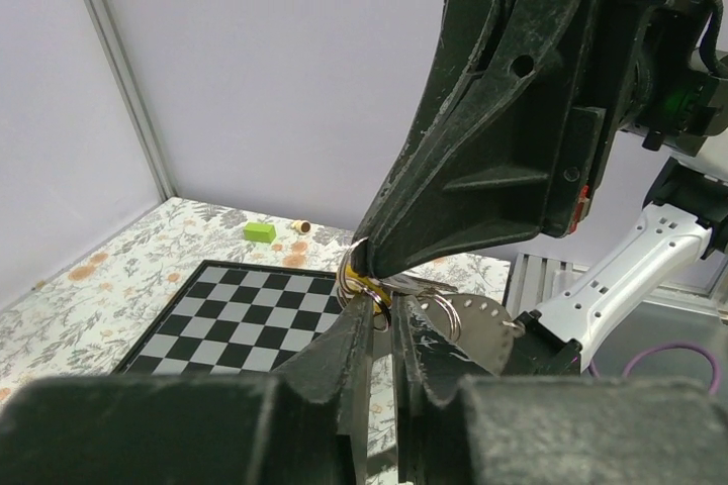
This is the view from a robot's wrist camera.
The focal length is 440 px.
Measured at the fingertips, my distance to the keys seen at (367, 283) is 0.6 in.
